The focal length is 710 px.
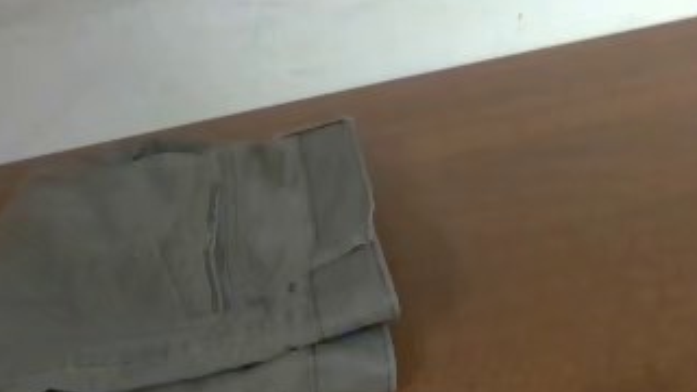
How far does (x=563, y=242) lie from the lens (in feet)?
1.263

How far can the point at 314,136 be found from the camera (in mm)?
474

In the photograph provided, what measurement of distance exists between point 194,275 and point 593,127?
11.09 inches

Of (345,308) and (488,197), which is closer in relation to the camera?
(345,308)

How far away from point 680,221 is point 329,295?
202 millimetres

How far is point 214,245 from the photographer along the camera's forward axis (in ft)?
1.363

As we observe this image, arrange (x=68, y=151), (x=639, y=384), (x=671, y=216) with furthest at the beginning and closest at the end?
(x=68, y=151), (x=671, y=216), (x=639, y=384)

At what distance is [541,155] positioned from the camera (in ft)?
1.523

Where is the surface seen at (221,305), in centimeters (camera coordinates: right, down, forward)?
(-6.4, 5.6, 36.9)

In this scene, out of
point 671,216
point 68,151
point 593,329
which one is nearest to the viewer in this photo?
point 593,329

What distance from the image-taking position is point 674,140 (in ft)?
1.453

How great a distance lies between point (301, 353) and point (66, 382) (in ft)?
0.324

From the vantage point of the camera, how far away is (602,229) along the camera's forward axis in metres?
0.386

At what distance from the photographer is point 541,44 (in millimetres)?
609

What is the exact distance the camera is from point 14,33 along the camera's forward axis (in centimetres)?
60.0

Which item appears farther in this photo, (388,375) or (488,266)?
(488,266)

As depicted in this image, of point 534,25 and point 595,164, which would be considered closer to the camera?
point 595,164

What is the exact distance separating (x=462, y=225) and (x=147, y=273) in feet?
0.601

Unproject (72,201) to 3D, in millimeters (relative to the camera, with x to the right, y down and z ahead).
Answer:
(-185, 4, 497)

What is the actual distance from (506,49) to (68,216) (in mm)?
375

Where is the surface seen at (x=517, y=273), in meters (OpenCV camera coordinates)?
(0.091, 0.041, 0.373)

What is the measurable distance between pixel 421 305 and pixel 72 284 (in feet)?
0.653

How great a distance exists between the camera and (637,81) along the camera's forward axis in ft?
1.711
